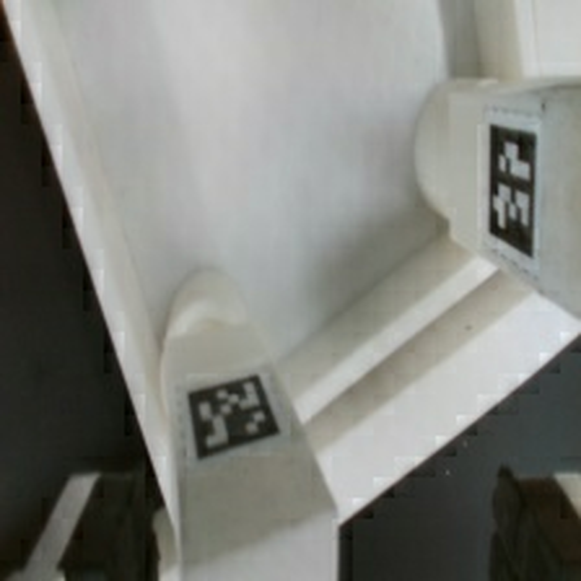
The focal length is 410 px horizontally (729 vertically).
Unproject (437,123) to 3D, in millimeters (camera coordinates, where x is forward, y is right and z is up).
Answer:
(172, 60, 38)

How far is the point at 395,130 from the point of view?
18.0 cm

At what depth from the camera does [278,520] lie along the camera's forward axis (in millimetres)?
87

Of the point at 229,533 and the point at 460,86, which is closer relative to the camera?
the point at 229,533

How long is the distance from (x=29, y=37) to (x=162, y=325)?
75mm

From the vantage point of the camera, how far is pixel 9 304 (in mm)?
161

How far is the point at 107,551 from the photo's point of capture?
69 mm

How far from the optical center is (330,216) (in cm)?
18.0

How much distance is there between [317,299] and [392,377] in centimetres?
3.9

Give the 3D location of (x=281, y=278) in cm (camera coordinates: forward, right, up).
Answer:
(18.0, -0.6, 0.2)

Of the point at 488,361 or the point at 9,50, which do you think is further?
the point at 488,361

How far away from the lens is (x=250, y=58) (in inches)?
6.46

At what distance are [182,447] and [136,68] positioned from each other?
0.095m

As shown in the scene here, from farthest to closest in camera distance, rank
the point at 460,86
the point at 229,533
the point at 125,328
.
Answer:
the point at 460,86
the point at 125,328
the point at 229,533

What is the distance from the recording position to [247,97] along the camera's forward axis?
166mm

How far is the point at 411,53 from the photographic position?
6.92 inches

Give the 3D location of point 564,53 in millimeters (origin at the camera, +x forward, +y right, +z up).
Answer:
(159, 105, 51)

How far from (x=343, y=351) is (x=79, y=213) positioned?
10.1 cm

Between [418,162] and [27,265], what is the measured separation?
0.533ft

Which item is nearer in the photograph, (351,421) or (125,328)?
(125,328)

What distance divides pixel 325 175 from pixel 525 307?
0.090 meters

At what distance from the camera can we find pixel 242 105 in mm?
166

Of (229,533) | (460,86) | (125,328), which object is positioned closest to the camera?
(229,533)
